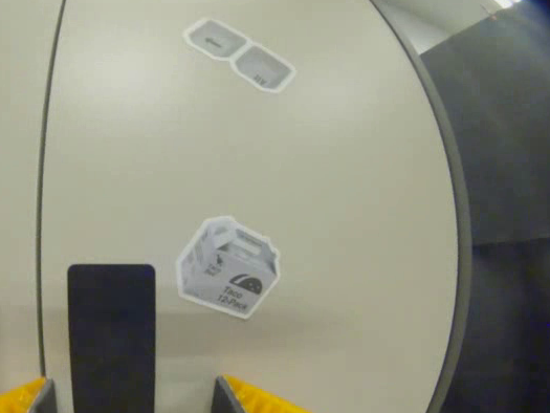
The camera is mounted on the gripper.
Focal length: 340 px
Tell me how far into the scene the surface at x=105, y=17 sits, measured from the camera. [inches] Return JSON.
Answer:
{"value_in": 5.9}
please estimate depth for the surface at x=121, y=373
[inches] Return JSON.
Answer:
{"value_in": 3.6}
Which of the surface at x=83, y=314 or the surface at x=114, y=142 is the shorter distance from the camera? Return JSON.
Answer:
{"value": "surface at x=83, y=314"}
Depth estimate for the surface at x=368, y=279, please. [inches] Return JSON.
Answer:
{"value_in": 7.0}
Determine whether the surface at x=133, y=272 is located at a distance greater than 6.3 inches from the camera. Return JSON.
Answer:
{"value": false}
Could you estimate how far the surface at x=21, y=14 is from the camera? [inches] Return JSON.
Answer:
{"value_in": 5.2}
